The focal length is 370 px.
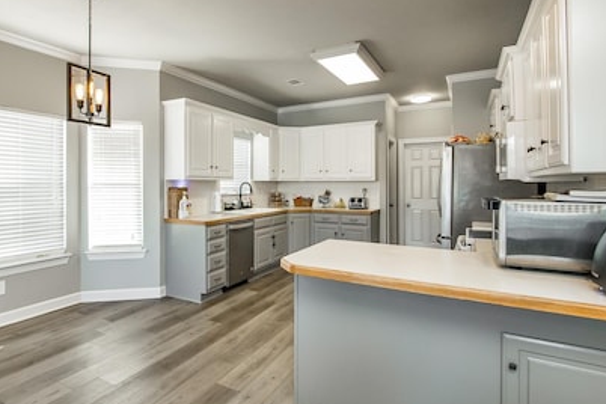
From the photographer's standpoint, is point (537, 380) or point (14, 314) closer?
point (537, 380)

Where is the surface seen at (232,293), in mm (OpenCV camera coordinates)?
(-919, 1135, 4518)

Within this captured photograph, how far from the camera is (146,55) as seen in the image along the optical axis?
12.3ft

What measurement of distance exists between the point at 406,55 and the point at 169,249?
351 centimetres

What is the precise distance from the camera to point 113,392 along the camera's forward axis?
88.9 inches

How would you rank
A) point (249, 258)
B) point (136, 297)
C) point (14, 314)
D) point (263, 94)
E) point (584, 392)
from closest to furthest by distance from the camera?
point (584, 392) → point (14, 314) → point (136, 297) → point (249, 258) → point (263, 94)

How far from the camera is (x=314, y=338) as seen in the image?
220 centimetres

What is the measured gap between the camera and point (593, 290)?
5.52ft

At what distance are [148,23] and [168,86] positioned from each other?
1.22 metres

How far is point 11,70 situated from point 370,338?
384 centimetres

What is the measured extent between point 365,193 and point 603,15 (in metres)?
4.92

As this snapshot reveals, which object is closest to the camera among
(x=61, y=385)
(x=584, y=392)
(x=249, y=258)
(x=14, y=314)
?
(x=584, y=392)

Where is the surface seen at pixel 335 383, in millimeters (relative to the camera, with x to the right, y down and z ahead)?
(152, 1025, 2167)

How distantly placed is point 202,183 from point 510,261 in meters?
3.85

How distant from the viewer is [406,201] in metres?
6.88

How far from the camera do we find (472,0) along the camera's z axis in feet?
10.2

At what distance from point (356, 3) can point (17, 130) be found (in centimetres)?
330

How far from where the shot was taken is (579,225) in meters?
1.86

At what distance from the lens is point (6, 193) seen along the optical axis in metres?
3.06

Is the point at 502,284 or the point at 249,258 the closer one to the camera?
the point at 502,284

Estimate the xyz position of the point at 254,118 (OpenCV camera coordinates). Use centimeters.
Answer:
(-89, -142, 612)

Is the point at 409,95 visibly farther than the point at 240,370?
Yes

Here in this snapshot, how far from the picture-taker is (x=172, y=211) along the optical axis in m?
4.33
